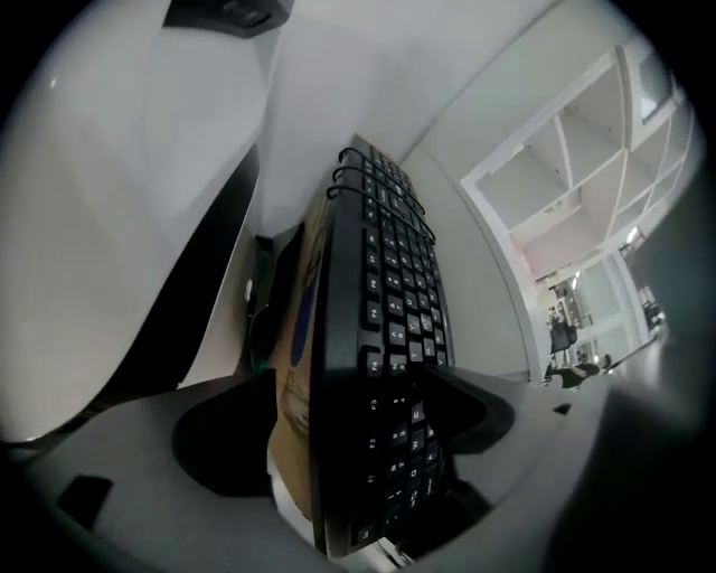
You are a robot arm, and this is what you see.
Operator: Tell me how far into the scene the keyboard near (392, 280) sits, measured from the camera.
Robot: approx. 12.3 centimeters
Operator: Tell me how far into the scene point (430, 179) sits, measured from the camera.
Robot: approx. 32.9 centimeters
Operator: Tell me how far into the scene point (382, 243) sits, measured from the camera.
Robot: approx. 13.1 centimeters
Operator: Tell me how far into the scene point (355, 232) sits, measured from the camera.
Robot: approx. 12.0 centimeters
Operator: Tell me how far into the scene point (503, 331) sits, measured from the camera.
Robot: approx. 18.1 centimeters
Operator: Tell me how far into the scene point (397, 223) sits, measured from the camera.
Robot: approx. 15.4 centimeters
